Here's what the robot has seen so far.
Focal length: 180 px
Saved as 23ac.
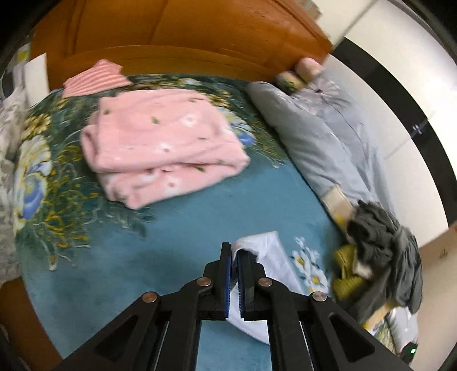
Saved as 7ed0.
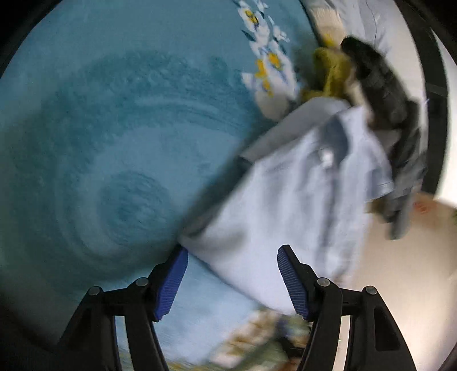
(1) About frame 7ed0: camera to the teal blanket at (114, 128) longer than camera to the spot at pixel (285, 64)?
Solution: No
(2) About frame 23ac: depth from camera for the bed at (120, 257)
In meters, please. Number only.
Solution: 0.21
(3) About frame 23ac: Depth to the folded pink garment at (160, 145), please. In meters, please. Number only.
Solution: 0.25
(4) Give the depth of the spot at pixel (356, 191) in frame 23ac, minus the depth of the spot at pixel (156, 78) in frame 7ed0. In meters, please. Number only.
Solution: 0.45
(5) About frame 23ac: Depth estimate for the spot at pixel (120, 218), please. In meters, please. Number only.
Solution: 0.23
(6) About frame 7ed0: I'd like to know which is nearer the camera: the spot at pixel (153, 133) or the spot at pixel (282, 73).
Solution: spot at pixel (153, 133)
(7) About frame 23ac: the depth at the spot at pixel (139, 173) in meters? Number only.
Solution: 0.24
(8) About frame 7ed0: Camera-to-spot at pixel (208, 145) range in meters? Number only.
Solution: 0.11
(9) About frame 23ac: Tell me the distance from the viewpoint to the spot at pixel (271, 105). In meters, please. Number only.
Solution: 0.55
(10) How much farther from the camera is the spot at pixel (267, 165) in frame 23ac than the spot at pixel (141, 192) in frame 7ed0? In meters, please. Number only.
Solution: 0.38
